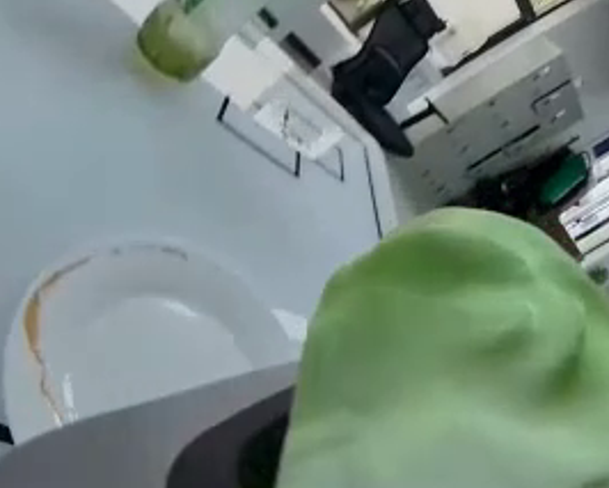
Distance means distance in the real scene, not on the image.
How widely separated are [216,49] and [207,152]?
0.078 m

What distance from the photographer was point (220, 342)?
0.211 metres

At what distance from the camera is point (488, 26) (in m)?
2.464

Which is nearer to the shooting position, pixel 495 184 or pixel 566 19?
pixel 566 19

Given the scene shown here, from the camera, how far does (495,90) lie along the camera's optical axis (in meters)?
2.355

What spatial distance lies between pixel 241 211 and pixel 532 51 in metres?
3.089

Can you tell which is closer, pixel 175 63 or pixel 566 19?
pixel 175 63

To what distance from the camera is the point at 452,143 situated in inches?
110.66

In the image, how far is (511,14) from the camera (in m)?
2.326

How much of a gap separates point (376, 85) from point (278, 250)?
179.3cm

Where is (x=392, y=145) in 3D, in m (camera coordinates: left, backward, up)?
(-0.442, -1.780, 0.525)

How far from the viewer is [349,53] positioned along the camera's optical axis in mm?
2628

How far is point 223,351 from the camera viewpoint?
8.22 inches

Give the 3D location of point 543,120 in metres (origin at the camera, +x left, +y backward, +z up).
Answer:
(-2.135, -2.525, 1.155)

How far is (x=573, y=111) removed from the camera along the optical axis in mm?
2396

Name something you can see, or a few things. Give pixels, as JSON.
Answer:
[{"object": "light-green leafy vegetable", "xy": [475, 381]}, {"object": "dish", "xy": [127, 331]}]

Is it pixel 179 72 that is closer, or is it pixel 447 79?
pixel 179 72

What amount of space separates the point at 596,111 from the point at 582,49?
0.936 m
